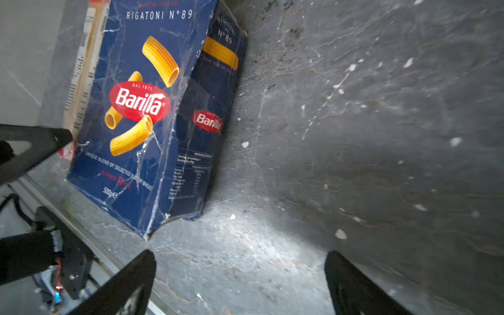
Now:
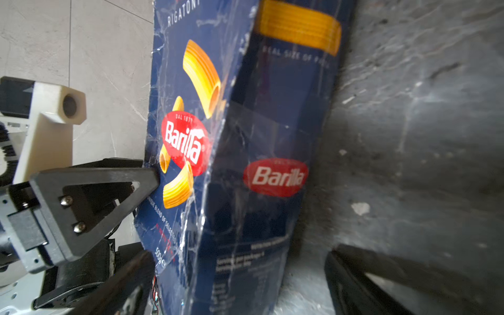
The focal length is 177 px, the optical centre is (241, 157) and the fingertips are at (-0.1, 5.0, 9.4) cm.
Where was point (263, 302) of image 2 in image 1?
[198, 192]
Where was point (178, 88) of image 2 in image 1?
[135, 65]
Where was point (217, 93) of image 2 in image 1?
[176, 73]
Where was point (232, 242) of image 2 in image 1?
[186, 147]
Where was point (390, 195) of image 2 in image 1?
[255, 136]
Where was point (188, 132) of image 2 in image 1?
[147, 96]
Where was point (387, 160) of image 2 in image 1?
[255, 121]
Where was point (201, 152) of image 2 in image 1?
[161, 107]
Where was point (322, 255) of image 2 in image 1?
[228, 173]
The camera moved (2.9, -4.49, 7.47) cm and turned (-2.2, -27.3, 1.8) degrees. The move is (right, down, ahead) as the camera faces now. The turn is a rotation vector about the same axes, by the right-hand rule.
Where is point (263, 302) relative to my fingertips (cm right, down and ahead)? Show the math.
Same point in image 1: (198, 192)
Lens distortion: small
Without the rotation = (198, 192) rotated by (2.2, 27.3, -1.8) degrees = (285, 185)
Shift in y = 185 - 302 = -117 px
Pixels from centre = 185 - 157 = 28 px
Depth = (focal length · move down - pixels from centre · move ahead) / shift = (177 · (-4.49) - 28 · 7.47) / (-117) = (-794.73 - 209.16) / (-117) = -1003.89 / (-117) = 8.6 cm
Right of the camera ≈ 1.1 cm
Down from the camera ≈ 6.6 cm
From the fingertips = (right, down, depth) - fingertips = (1.1, 6.6, 8.6) - (-0.1, 5.0, 9.4) = (1.2, 1.6, -0.8) cm
Between the fingers? yes
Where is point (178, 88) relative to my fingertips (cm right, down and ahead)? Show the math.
Same point in image 1: (135, 65)
Lens distortion: small
Without the rotation = (135, 65) rotated by (2.2, 27.3, -1.8) degrees = (226, 72)
Shift in x = 226 - 178 = 48 px
Pixels from centre = 226 - 241 = -15 px
Depth = (focal length · move right - pixels from centre · move ahead) / shift = (177 · 2.9 - (-15) · 7.47) / 48 = (513.3 - (-112.05)) / 48 = 625.35 / 48 = 13.0 cm
Right of the camera ≈ -4.6 cm
Down from the camera ≈ -4.8 cm
From the fingertips = (right, down, depth) - fingertips = (-4.6, -4.8, 13.0) - (-0.1, 5.0, 9.4) = (-4.5, -9.8, 3.6) cm
Between the fingers? no
